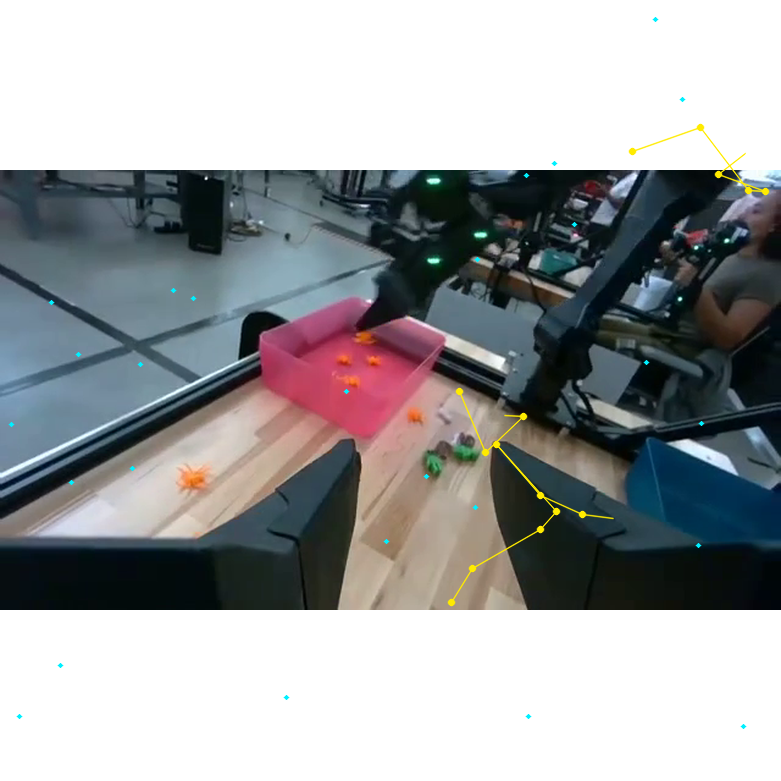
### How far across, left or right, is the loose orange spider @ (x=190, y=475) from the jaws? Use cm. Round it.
20cm left

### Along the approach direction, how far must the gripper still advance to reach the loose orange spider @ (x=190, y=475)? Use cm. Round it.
23cm

